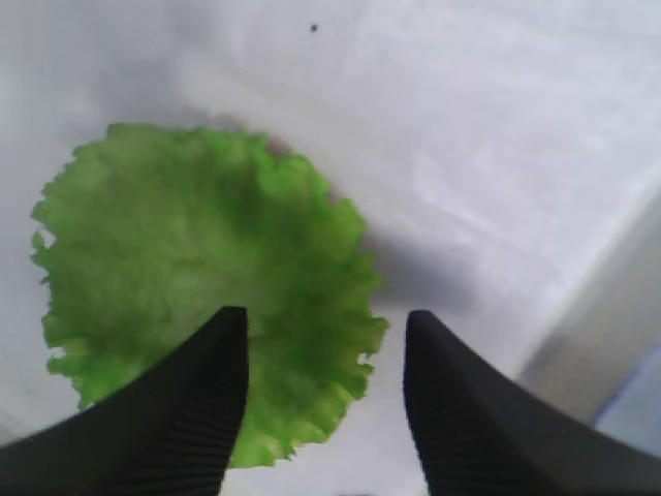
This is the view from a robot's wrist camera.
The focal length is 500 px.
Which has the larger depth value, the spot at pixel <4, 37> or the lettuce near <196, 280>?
The spot at pixel <4, 37>.
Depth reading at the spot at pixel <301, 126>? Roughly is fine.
Approximately 0.16m.
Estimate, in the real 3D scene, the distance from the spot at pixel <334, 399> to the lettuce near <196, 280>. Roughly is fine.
Approximately 0.05m.
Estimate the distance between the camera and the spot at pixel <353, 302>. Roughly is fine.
Approximately 0.15m.
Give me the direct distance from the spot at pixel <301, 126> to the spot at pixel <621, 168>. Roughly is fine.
Approximately 0.09m.
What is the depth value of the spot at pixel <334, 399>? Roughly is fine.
Approximately 0.14m.
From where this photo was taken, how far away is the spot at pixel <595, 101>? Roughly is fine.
Approximately 0.14m.
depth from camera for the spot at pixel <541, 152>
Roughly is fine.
Approximately 0.15m.
